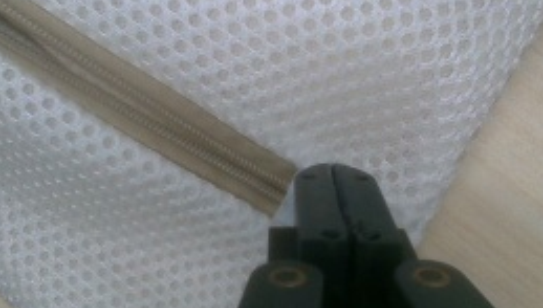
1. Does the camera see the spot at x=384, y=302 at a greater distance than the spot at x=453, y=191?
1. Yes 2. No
2
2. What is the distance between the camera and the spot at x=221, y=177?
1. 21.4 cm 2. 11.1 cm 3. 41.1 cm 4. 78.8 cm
2
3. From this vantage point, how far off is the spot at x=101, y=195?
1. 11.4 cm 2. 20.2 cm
1
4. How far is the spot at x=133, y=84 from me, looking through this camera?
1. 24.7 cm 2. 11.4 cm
2
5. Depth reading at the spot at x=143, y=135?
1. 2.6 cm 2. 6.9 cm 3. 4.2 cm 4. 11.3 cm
4
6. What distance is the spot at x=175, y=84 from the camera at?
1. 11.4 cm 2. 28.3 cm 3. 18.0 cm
1
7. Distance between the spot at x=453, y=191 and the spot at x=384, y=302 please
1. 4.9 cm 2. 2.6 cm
1
